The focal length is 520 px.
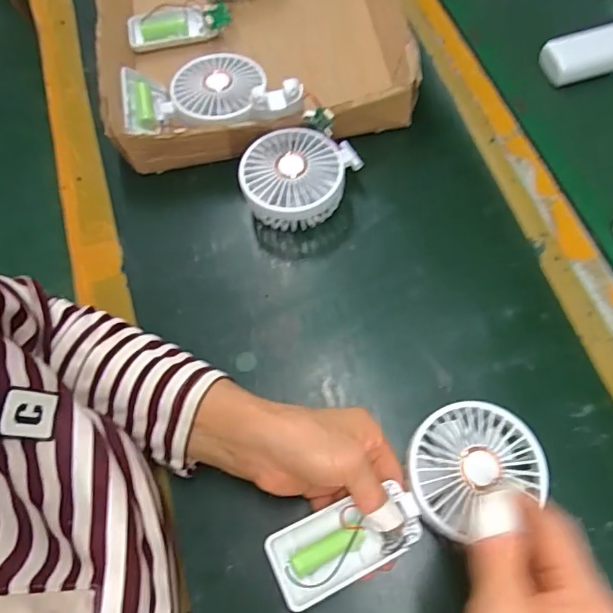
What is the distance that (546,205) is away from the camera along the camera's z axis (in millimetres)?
452

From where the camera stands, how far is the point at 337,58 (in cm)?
58.7

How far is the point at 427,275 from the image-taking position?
0.437 m

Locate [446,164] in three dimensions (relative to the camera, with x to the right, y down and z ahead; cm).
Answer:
(13.1, -13.1, 47.9)

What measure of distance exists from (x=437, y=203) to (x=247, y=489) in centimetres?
28.9

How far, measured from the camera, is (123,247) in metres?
0.472

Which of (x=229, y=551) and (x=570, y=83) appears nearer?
(x=229, y=551)

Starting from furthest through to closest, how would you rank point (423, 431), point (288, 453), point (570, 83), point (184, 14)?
point (184, 14) → point (570, 83) → point (423, 431) → point (288, 453)

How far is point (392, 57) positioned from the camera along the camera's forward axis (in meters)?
0.628

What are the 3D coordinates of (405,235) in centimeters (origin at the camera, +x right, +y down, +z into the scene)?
(8.8, -6.2, 45.5)

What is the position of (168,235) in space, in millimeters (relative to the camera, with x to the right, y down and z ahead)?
(-121, -63, 477)

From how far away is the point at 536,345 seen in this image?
0.402 metres

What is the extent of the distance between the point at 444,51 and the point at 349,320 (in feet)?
1.044

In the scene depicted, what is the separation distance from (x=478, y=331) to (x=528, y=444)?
0.340 feet

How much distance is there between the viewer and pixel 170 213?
49.5 centimetres

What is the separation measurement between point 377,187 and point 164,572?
350 millimetres

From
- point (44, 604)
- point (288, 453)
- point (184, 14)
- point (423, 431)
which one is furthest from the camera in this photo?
point (184, 14)

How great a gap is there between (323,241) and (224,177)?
0.391ft

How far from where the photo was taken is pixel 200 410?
331mm

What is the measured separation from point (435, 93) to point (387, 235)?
0.164 meters

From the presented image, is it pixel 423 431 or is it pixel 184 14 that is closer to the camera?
pixel 423 431

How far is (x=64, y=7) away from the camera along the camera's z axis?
0.643 metres

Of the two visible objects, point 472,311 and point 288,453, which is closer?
point 288,453
